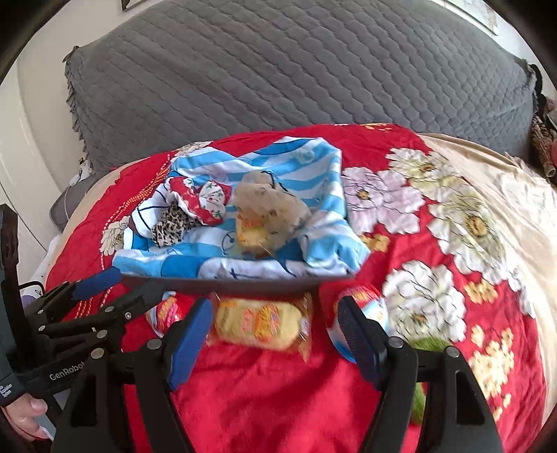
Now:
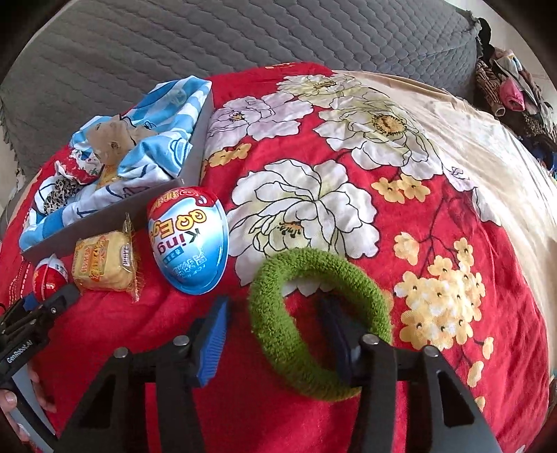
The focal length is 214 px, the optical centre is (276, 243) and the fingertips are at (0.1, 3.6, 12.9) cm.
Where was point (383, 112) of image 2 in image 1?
[473, 212]
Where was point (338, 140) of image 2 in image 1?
[446, 243]
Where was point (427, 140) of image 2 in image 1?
[501, 245]
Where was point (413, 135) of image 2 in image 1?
[492, 239]
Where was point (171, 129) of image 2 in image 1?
[331, 213]
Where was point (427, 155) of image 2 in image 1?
[499, 261]
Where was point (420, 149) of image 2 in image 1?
[496, 255]
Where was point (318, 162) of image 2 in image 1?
[435, 266]
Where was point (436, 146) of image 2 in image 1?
[505, 245]
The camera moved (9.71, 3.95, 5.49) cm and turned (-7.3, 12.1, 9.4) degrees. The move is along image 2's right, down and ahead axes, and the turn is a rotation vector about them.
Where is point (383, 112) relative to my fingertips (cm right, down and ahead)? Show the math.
Same point in image 1: (473, 212)
Lens distortion: too large to triangulate
Depth by eye ~ 19.7 cm
Right of the camera ~ 12.7 cm
Down from the camera ~ -15.6 cm
From the fingertips = (right, down, depth) - fingertips = (12.7, -15.6, 19.7) - (0.1, 3.6, 12.9) = (12.6, -19.2, 6.8) cm
Between the fingers? no
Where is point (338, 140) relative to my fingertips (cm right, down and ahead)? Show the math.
Same point in image 1: (446, 243)
Lens distortion: too large to triangulate
Depth by eye ~ 18.2 cm
Right of the camera ~ 5.9 cm
Down from the camera ~ -9.8 cm
From the fingertips = (right, down, depth) - fingertips = (5.9, -9.8, 18.2) - (0.1, 3.6, 12.9) = (5.8, -13.4, 5.3) cm
Between the fingers? no
